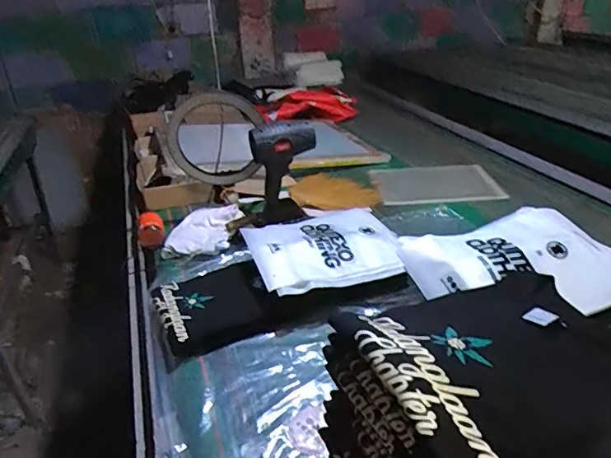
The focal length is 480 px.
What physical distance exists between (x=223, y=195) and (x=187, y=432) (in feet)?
2.609

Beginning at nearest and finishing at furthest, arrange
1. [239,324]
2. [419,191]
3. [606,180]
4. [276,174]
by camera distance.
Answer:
[239,324]
[276,174]
[419,191]
[606,180]

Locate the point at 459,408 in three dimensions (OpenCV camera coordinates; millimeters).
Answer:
(126, 147, 395)

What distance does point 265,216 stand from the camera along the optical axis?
1327 mm

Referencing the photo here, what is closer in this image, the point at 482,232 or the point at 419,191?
the point at 482,232

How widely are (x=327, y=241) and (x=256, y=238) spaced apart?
0.163 meters

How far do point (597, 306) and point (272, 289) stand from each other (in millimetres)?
579

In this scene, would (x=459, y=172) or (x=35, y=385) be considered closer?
(x=459, y=172)

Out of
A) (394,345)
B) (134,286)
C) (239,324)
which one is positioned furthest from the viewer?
(134,286)

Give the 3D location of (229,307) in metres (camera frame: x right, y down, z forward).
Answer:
(-0.150, 0.155, 0.944)

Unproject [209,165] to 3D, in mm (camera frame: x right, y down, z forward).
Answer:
(-303, -199, 1515)

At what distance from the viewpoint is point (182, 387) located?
0.823m

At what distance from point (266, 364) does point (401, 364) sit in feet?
1.587

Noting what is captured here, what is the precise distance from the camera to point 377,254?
1027mm

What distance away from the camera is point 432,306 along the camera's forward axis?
549mm

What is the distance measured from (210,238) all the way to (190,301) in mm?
264

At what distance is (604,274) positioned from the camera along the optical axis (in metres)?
0.849

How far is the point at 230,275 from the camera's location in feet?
3.571

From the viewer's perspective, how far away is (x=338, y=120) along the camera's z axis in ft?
7.636

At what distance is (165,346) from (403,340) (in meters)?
0.591

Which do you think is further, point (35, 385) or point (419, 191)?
point (35, 385)

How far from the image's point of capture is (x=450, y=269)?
2.915ft

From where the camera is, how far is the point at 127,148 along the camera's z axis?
7.101 feet
